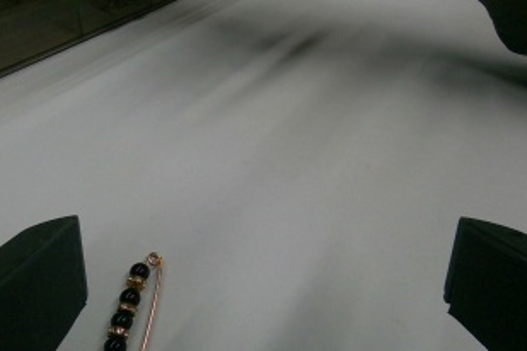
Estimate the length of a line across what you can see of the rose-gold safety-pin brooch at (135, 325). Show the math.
Actual span ≈ 1.5 cm
Endpoints: (111, 321), (151, 329)
Span in the image = √((151 - 111)² + (329 - 321)²) = 41 px
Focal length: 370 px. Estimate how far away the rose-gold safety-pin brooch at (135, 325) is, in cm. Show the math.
Depth = focal length × actual span / span in the image = 370 × 1.5 / 41 = 13.5 cm
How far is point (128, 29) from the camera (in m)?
0.274
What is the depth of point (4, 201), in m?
0.163
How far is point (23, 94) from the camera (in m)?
0.211
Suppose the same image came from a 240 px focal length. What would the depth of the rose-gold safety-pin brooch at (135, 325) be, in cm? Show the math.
Depth = focal length × actual span / span in the image = 240 × 1.5 / 41 = 8.8 cm
